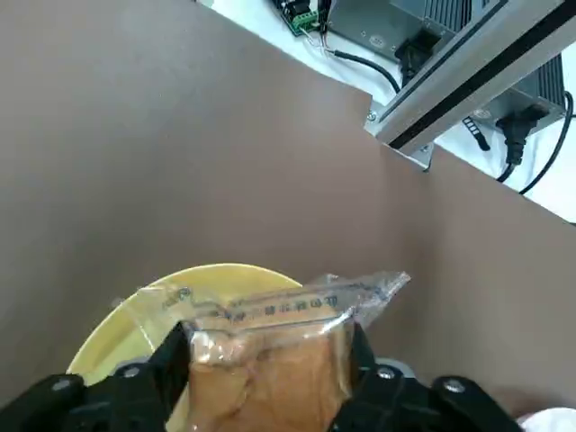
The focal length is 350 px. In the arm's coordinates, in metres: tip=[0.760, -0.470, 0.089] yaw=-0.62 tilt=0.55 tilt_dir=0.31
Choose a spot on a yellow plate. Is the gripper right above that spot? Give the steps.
Yellow plate: at (118, 333)
Going straight down, the gripper lands at: (271, 334)
Gap right in the image: about -0.071 m
Gap up in the image: about 0.000 m
Image right, in the arm's axes = (cos(yaw), sin(yaw)) = (cos(-0.62), sin(-0.62)) = (0.814, -0.581)
Image up, in the arm's axes = (-sin(yaw), cos(yaw)) = (0.581, 0.814)
Move = gap right * image right + gap up * image up = -0.071 * (0.814, -0.581) + 0.000 * (0.581, 0.814) = (-0.058, 0.041) m
Goal = tip + move = (0.760, -0.470) + (-0.058, 0.041) = (0.702, -0.429) m
Length of the move = sqrt((-0.058)^2 + 0.041^2) = 0.071 m
Lined up (within 0.02 m)? 0.071 >= 0.02, so no
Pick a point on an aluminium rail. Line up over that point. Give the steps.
Aluminium rail: at (468, 81)
Going straight down, the gripper lands at: (271, 334)
Gap right in the image: about 0.132 m
Gap up in the image: about 0.162 m
Image right, in the arm's axes = (cos(yaw), sin(yaw)) = (cos(-0.62), sin(-0.62)) = (0.814, -0.581)
Image up, in the arm's axes = (-sin(yaw), cos(yaw)) = (0.581, 0.814)
Move = gap right * image right + gap up * image up = 0.132 * (0.814, -0.581) + 0.162 * (0.581, 0.814) = (0.202, 0.055) m
Goal = tip + move = (0.760, -0.470) + (0.202, 0.055) = (0.962, -0.415) m
Length of the move = sqrt(0.202^2 + 0.055^2) = 0.209 m
Already lined up (within 0.02 m)? 0.209 >= 0.02, so no
